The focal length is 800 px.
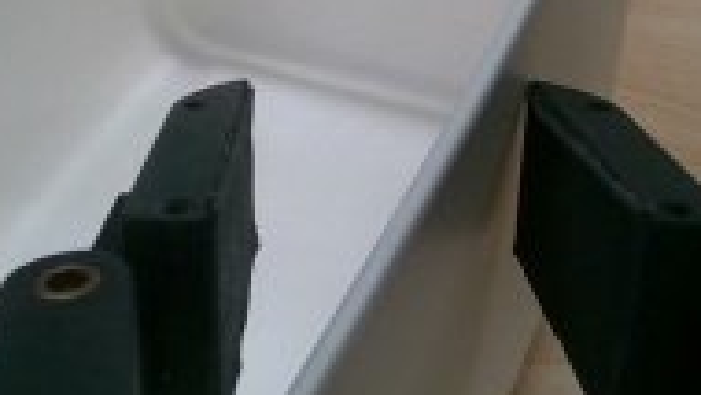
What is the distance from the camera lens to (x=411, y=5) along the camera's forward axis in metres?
0.245

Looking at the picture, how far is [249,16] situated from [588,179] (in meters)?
0.209

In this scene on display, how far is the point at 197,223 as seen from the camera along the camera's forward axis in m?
0.072

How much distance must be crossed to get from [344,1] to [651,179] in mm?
188

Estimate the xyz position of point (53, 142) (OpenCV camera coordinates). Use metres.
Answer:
(-0.099, -0.019, 0.264)

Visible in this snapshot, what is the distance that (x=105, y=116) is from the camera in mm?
275

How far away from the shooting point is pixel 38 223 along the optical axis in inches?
9.99

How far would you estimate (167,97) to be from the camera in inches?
11.00

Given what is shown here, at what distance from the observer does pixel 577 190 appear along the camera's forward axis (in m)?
0.085

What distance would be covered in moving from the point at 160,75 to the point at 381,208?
99mm

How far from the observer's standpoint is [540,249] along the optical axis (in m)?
0.095

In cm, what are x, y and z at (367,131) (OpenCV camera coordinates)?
(0.5, -2.2, 26.3)

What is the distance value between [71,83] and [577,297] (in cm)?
22.0

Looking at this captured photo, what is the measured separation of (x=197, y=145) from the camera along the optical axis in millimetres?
85

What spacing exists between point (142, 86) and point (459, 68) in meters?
0.113

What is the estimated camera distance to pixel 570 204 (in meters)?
0.087

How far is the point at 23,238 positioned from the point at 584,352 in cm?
20.8

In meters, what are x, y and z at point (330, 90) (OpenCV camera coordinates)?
(-0.007, -0.037, 0.273)
